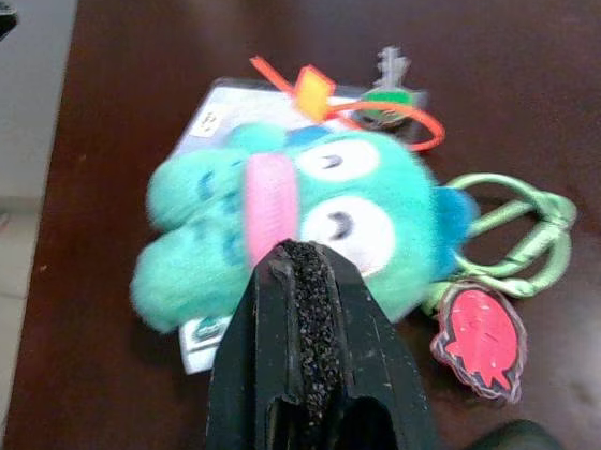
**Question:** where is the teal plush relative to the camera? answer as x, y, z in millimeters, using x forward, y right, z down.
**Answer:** (126, 34, -2)

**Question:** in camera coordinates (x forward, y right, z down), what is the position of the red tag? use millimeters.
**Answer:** (128, 66, 39)

